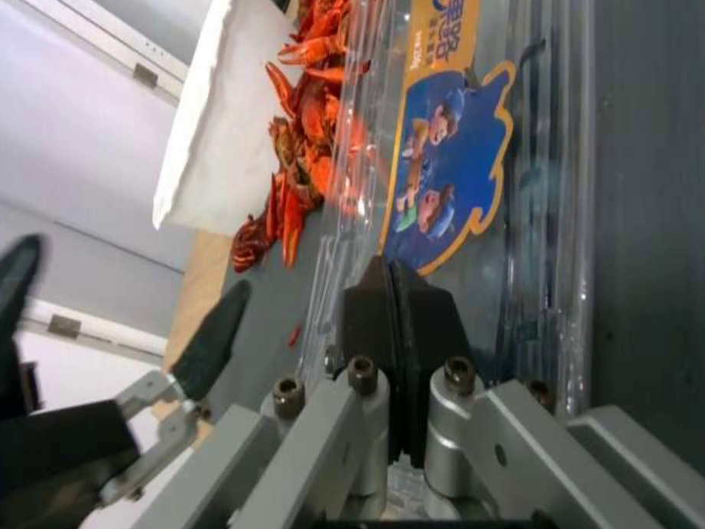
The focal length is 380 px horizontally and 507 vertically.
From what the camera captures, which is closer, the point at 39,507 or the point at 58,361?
the point at 39,507

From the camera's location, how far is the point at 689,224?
0.316ft

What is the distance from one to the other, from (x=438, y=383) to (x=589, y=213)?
0.218 ft

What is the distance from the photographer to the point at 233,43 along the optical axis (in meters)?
0.322

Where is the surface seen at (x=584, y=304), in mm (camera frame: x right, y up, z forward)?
(71, -9, 113)

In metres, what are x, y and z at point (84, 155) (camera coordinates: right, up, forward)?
(-0.611, 0.187, 0.853)

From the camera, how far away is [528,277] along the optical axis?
13.0cm

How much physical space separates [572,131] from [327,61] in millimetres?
209

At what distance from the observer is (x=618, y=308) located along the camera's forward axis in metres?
0.105

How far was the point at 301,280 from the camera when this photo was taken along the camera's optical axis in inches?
11.14

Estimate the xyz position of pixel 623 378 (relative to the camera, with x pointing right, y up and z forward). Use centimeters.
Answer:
(7.4, -2.4, 10.1)

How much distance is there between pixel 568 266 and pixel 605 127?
35 millimetres

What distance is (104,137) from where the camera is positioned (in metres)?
0.840

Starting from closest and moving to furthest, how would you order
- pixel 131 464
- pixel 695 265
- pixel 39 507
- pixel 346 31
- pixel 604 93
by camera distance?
pixel 695 265
pixel 604 93
pixel 39 507
pixel 131 464
pixel 346 31

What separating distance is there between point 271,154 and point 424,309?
278mm

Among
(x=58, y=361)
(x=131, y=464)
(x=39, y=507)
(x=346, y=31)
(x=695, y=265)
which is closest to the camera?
(x=695, y=265)

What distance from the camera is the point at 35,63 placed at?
734 millimetres

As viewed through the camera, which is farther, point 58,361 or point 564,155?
point 58,361

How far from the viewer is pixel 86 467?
0.167 metres

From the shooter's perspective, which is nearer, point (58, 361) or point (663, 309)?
point (663, 309)

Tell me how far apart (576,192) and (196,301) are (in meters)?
0.565

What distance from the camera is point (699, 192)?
0.096 meters

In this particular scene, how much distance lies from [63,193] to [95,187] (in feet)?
0.232
